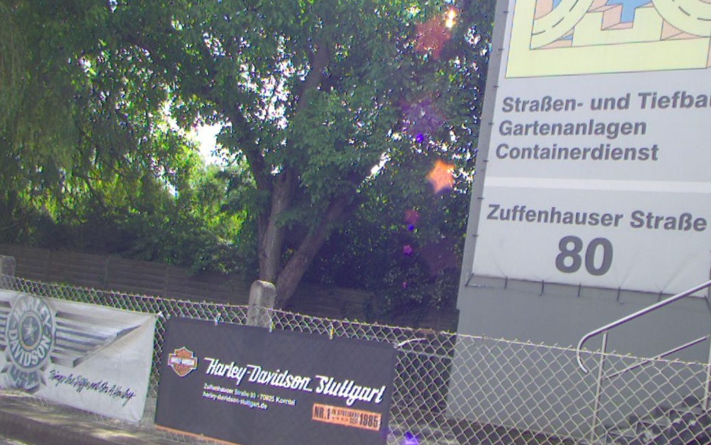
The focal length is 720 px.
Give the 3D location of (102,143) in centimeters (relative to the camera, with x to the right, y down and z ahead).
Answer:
(-727, -211, 2187)

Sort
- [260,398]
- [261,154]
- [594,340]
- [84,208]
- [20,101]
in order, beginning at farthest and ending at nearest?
[84,208] → [261,154] → [20,101] → [594,340] → [260,398]

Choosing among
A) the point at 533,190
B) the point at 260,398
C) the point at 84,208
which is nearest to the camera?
the point at 260,398

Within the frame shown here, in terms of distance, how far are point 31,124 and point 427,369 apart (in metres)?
10.7

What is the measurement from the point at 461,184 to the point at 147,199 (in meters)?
12.3

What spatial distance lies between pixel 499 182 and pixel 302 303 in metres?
8.86

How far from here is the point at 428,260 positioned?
17.9 meters

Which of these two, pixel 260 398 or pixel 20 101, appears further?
pixel 20 101

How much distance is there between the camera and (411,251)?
1761 cm

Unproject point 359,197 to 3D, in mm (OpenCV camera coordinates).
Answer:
(111, -522, 16861)

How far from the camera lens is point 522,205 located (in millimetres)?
9560

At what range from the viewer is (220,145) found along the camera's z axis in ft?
61.6

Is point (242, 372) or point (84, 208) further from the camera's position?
point (84, 208)

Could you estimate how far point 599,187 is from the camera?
906cm

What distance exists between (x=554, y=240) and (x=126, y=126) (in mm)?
16796

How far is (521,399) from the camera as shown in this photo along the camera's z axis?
356 inches

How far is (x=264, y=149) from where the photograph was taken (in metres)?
16.7

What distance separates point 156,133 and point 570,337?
57.4 ft

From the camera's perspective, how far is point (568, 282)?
9013 mm

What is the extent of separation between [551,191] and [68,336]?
6114mm

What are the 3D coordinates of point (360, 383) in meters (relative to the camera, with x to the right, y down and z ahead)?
(0.03, 0.95, 4.37)

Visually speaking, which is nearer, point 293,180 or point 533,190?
point 533,190

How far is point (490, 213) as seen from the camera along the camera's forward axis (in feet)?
32.3
